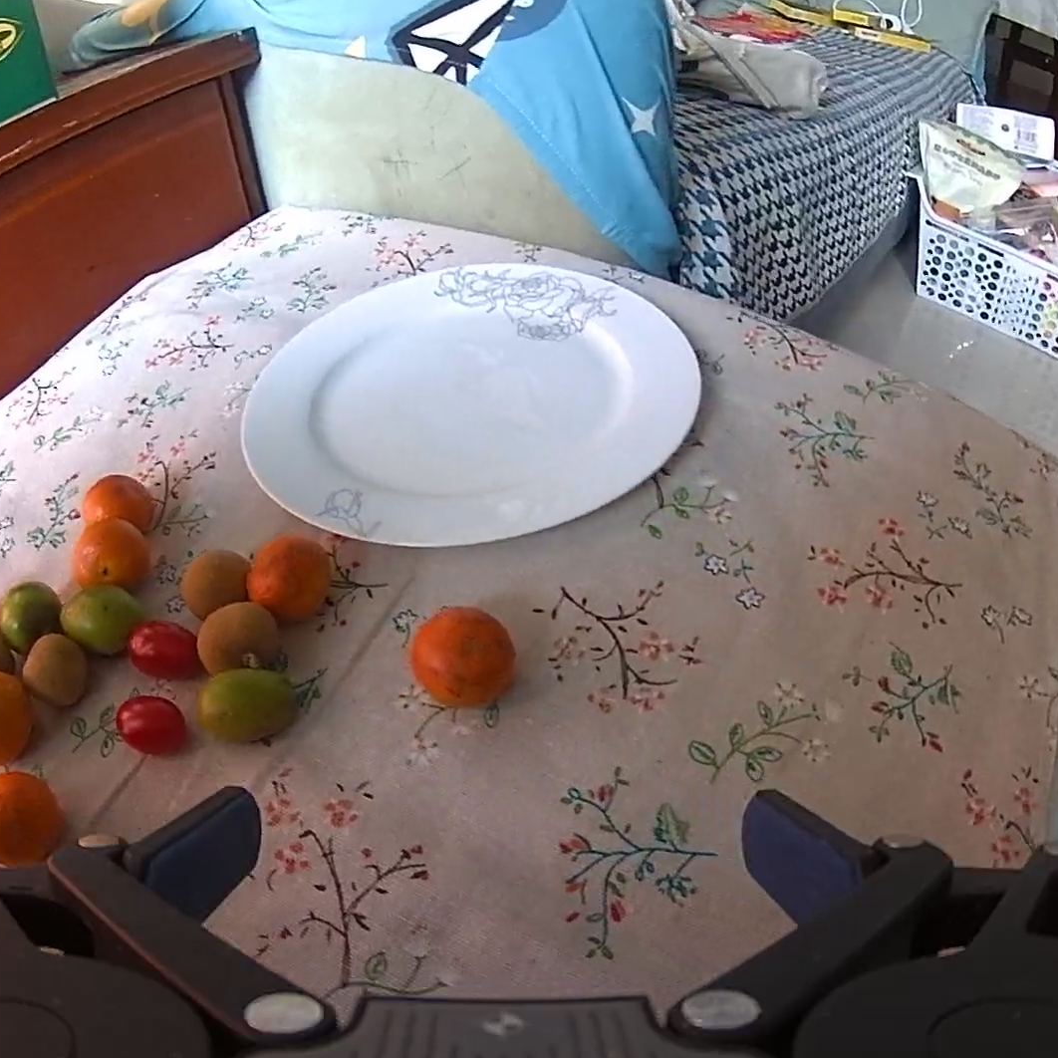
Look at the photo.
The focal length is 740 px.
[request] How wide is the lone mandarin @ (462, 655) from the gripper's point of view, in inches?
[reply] The lone mandarin @ (462, 655): about 1.3 inches.
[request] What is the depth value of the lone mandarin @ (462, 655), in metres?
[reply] Somewhere near 0.219 metres.
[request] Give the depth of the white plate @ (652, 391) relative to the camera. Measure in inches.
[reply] Somewhere near 11.9 inches.
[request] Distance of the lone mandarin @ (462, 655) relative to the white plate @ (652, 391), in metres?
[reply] 0.157 metres or so.
